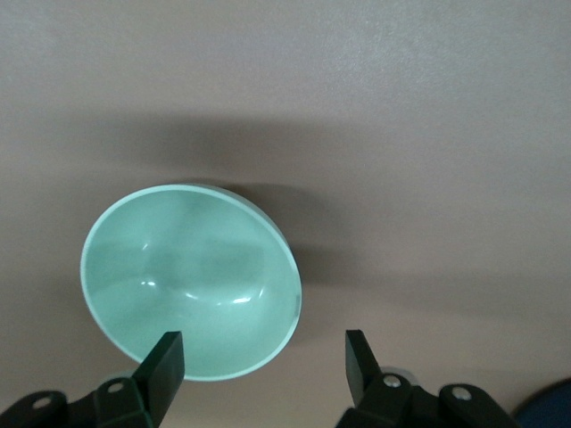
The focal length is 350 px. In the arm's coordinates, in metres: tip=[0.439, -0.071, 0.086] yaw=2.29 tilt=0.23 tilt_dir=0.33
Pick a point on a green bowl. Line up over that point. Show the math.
Green bowl: pixel (189, 259)
Spot straight below the gripper: (280, 268)
Offset right in the picture ≈ -0.067 m
Offset up in the picture ≈ -0.001 m
Picture right, in the arm's axes = (cos(yaw), sin(yaw)) = (cos(2.29), sin(2.29)) = (-0.659, 0.752)
Picture up, in the arm's axes = (-sin(yaw), cos(yaw)) = (-0.752, -0.659)
Move = offset right × picture right + offset up × picture up = -0.067 × (-0.659, 0.752) + (-0.001) × (-0.752, -0.659) = (0.045, -0.050) m
Target = tip + move = (0.439, -0.071) + (0.045, -0.050) = (0.484, -0.121) m
Length of the move = √(0.045² + (-0.050)²) = 0.067 m
Lined up to begin with (within 0.02 m)? 0.067 ≥ 0.02, so no
